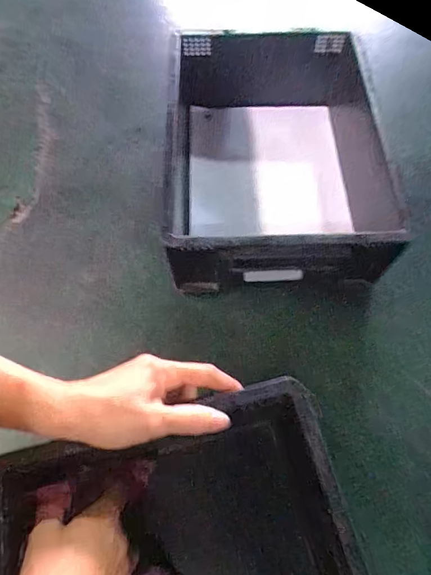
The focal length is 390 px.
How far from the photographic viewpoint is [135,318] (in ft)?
1.524

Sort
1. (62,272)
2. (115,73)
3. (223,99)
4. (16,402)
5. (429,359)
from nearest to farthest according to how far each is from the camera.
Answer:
1. (16,402)
2. (429,359)
3. (62,272)
4. (223,99)
5. (115,73)

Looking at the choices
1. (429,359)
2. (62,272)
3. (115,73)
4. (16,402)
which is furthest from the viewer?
(115,73)

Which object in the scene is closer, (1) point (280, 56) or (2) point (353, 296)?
(2) point (353, 296)

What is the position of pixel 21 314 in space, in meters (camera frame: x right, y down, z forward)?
(-0.233, 0.032, 0.472)

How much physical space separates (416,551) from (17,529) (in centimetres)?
34.0

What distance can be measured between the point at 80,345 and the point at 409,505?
1.238 ft

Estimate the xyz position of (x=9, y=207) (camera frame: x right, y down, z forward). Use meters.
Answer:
(-0.279, -0.109, 0.535)

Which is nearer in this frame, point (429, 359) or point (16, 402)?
point (16, 402)

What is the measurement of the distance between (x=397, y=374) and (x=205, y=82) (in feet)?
1.530

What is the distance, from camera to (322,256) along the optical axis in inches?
15.40

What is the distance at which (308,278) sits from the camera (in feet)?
1.485

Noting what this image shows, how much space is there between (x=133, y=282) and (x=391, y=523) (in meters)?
0.368

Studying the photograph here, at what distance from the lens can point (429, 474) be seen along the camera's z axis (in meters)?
0.385

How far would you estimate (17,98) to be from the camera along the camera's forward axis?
653 mm

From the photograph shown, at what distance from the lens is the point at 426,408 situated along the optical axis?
0.407 m

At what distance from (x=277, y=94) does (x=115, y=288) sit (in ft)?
1.235

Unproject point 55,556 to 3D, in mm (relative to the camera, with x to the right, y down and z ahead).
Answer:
(-107, 179, 262)

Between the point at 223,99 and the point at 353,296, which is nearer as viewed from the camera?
the point at 353,296

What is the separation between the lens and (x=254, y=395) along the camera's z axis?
1.005 ft

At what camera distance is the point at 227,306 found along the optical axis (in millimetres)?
461

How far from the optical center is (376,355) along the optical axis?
1.424 ft

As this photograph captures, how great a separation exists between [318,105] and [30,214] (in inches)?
17.72
